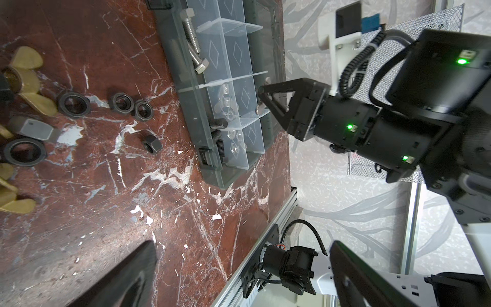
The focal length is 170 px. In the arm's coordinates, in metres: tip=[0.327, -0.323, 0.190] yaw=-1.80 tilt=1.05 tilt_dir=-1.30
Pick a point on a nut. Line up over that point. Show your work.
Nut: pixel (152, 144)
Spot straight below the gripper: (112, 198)
Offset right in the picture ≈ 0.034 m
Offset up in the picture ≈ 0.056 m
Picture right, in the arm's axes = (cos(yaw), sin(yaw)) = (cos(-1.80), sin(-1.80)) = (-0.227, -0.974)
Picture up, in the arm's axes = (-sin(yaw), cos(yaw)) = (0.974, -0.227)
Move = offset right · picture right + offset up · picture up = 0.034 · (-0.227, -0.974) + 0.056 · (0.974, -0.227) = (0.047, -0.046) m
Goal = tip + move = (0.327, -0.323) + (0.047, -0.046) = (0.374, -0.369) m
Length of the move = √(0.047² + (-0.046)²) = 0.066 m
Lined up already (within 0.02 m)? 0.066 ≥ 0.02, so no
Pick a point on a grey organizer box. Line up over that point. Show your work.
Grey organizer box: pixel (217, 94)
Spot straight below the gripper: (112, 198)
Offset right in the picture ≈ 0.137 m
Offset up in the picture ≈ 0.133 m
Picture right, in the arm's axes = (cos(yaw), sin(yaw)) = (cos(-1.80), sin(-1.80)) = (-0.227, -0.974)
Picture up, in the arm's axes = (-sin(yaw), cos(yaw)) = (0.974, -0.227)
Move = offset right · picture right + offset up · picture up = 0.137 · (-0.227, -0.974) + 0.133 · (0.974, -0.227) = (0.098, -0.164) m
Goal = tip + move = (0.327, -0.323) + (0.098, -0.164) = (0.425, -0.487) m
Length of the move = √(0.098² + (-0.164)²) = 0.191 m
Lined up already (within 0.02 m)? 0.191 ≥ 0.02, so no
